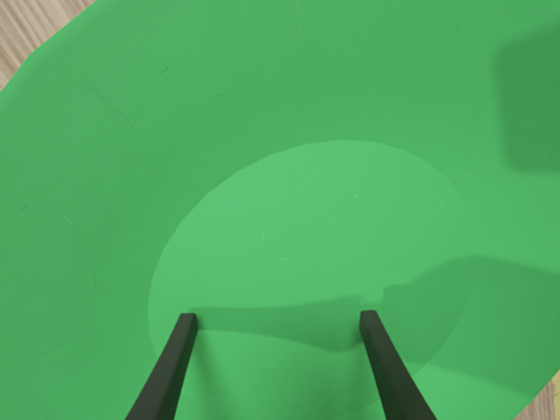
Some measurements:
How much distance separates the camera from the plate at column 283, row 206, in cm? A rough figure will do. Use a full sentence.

The distance from the camera to the plate at column 283, row 206 is 12 cm.

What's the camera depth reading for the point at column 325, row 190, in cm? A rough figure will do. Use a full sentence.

From where the picture was taken, the point at column 325, row 190 is about 12 cm away.

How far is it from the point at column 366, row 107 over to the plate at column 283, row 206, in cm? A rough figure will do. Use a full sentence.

From the point at column 366, row 107 to the plate at column 283, row 206 it is 4 cm.

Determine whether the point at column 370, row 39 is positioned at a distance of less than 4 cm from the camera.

Nope

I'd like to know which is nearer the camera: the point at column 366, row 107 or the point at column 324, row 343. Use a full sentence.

Of the two, the point at column 366, row 107 and the point at column 324, row 343, the one nearest the camera is the point at column 366, row 107.

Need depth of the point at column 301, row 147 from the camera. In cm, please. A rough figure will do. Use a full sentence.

The point at column 301, row 147 has a depth from the camera of 11 cm.

